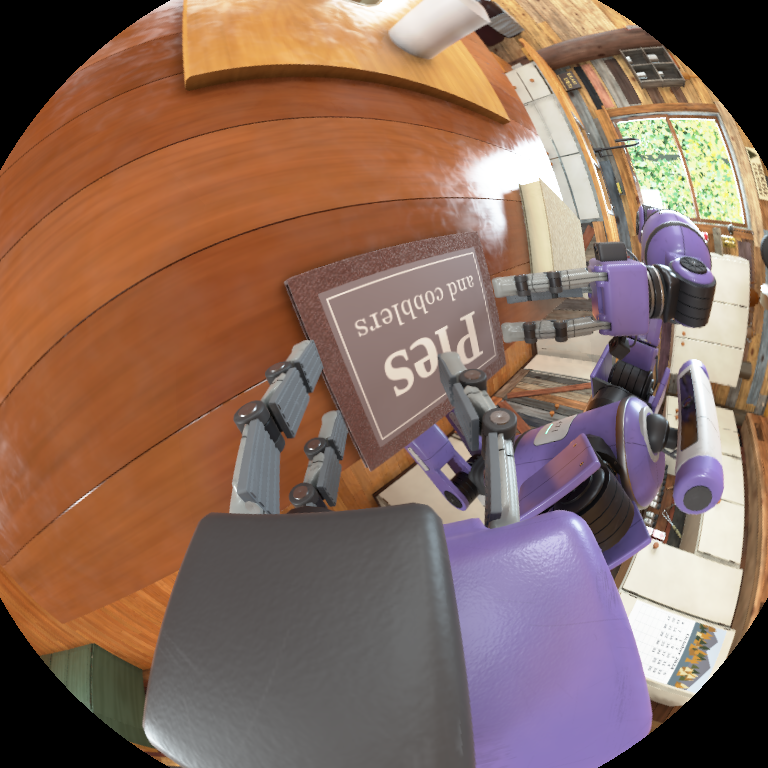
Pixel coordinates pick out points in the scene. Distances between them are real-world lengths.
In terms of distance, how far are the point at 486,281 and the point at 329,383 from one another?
250 millimetres

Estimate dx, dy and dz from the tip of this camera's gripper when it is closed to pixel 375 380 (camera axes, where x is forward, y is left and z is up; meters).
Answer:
(0.095, 0.009, 0.009)

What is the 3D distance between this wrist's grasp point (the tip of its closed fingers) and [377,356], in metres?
0.097

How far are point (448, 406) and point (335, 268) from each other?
0.203 m

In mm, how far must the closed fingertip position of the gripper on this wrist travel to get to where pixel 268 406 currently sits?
70

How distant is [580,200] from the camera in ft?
3.858

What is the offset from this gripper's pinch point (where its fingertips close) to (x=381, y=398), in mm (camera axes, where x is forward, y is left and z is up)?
(102, 3, -8)

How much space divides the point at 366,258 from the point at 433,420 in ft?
0.627

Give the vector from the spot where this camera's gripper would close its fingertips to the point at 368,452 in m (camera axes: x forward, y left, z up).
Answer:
(0.105, 0.016, -0.062)

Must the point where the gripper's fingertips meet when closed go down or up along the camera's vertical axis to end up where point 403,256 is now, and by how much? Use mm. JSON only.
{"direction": "up", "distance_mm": 133}

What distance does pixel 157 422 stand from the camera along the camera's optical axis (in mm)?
155

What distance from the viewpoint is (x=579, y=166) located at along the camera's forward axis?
101.5cm

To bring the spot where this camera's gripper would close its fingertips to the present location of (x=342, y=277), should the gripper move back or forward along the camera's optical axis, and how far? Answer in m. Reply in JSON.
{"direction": "forward", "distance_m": 0.059}

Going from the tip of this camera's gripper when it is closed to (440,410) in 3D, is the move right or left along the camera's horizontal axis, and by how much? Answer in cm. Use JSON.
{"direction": "right", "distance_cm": 6.6}

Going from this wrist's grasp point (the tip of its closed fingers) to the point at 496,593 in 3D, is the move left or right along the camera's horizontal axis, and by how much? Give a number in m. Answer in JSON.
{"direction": "right", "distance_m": 0.016}

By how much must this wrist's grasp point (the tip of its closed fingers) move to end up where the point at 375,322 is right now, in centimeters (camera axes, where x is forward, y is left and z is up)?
(8.4, 0.8, 6.3)

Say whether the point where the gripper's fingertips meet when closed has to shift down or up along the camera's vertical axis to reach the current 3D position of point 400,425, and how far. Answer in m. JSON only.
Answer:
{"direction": "down", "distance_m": 0.037}

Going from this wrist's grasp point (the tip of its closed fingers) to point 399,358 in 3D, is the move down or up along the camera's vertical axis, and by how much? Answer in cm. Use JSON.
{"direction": "up", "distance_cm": 3.1}

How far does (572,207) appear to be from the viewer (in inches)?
49.52

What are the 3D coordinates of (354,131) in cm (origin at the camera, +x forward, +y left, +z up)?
(19.3, 3.2, 27.4)
